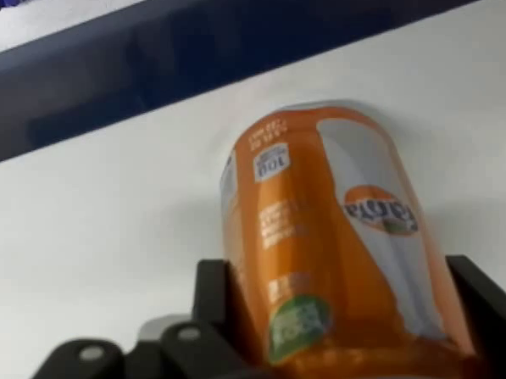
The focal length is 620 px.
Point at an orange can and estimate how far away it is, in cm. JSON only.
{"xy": [347, 310], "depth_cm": 12.5}
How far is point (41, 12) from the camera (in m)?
0.82
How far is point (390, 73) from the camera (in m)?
0.19
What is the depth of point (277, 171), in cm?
16.0
